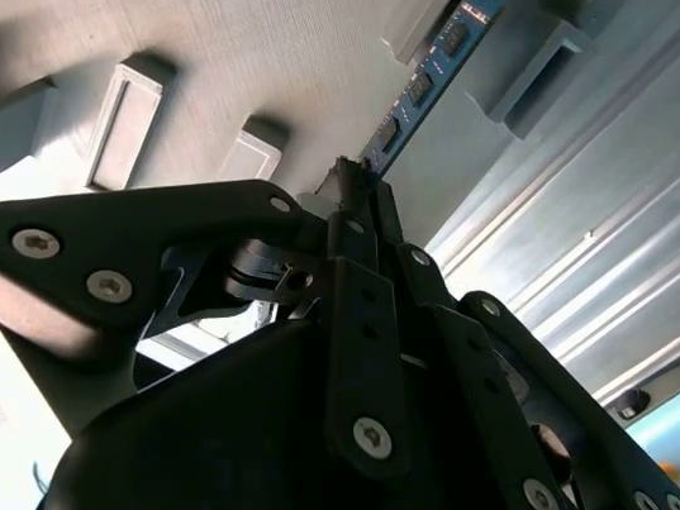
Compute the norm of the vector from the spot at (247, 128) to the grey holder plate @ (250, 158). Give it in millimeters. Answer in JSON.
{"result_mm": 11}

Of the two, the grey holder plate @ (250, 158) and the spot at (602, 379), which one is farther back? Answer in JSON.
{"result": "spot at (602, 379)"}

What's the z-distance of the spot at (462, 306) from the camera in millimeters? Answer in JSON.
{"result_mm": 123}

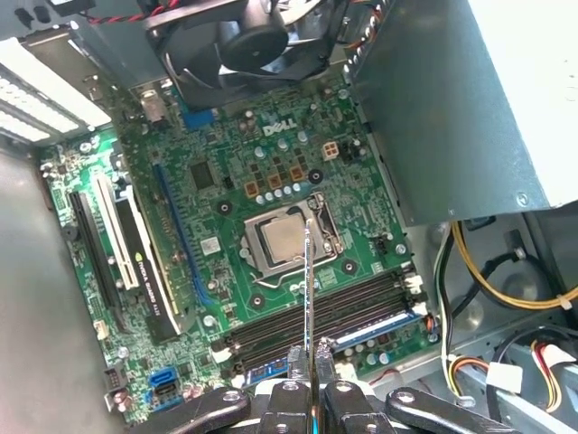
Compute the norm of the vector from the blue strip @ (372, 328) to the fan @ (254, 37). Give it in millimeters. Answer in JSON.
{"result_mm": 200}

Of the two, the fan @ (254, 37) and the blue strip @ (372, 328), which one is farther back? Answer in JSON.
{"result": "blue strip"}

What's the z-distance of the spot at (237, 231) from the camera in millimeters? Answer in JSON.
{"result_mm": 275}

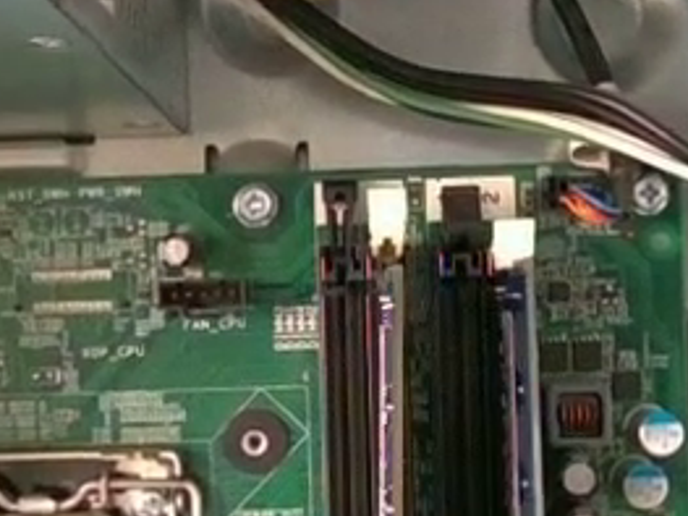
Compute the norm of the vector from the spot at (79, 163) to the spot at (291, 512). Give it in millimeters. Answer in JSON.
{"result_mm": 77}

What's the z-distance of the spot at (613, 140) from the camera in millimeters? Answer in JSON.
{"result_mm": 186}

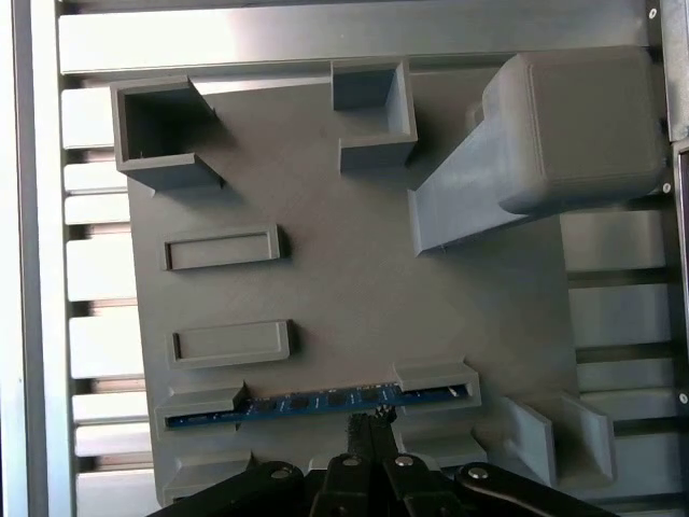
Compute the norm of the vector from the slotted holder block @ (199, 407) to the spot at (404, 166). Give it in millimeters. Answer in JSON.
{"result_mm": 149}

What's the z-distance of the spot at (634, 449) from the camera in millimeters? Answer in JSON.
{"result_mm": 221}

